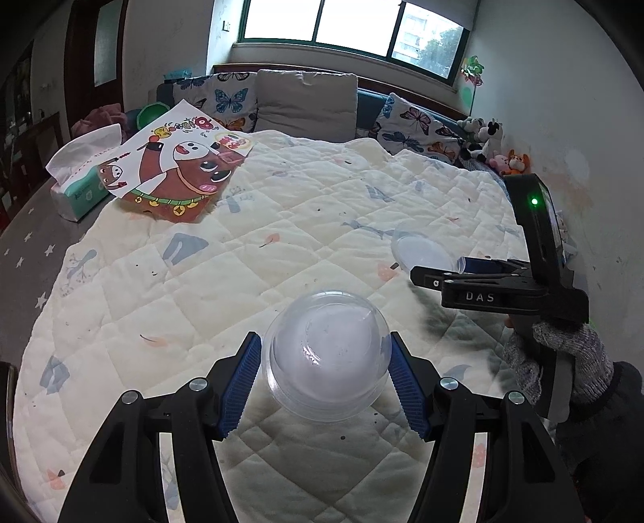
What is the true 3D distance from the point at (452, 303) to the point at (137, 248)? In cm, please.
I'd say 30.4 cm.
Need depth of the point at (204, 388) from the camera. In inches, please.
About 2.8 in from the camera.
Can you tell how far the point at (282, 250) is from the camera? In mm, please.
It's about 252 mm away.
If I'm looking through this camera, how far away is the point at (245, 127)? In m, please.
Estimated at 1.228 m.
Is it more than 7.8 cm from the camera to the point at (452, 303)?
yep
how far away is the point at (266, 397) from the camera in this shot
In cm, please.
Around 15.5 cm.
